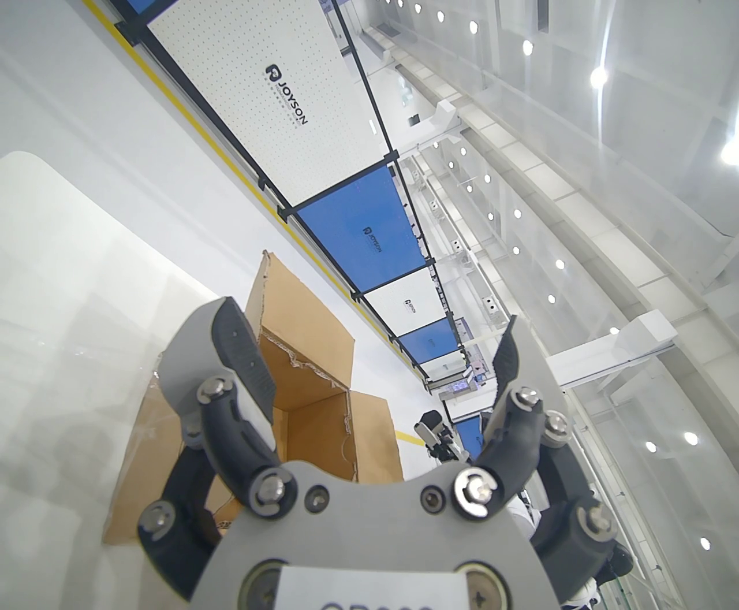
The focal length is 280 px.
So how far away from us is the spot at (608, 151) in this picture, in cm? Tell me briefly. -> The camera sees the spot at (608, 151) at a depth of 598.2 cm.
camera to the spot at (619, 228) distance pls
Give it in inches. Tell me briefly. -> In camera coordinates, the spot at (619, 228) has a depth of 252.3 in.
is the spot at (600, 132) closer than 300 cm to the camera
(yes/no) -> No
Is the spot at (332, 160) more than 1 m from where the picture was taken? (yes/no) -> Yes
